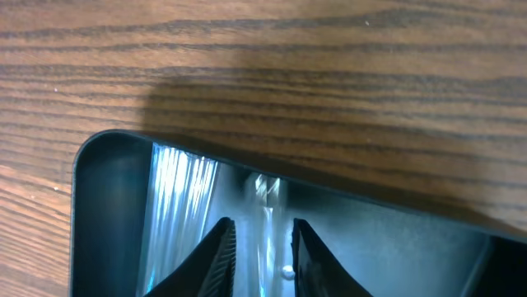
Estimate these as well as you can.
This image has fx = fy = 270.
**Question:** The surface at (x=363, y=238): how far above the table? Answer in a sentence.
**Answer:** It's 0.000 m up.

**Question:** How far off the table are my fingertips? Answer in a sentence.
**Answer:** I'd estimate 0.040 m.

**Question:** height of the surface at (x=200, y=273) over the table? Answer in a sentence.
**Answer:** Its height is 0.079 m.

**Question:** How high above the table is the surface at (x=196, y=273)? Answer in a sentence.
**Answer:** Its height is 0.080 m.

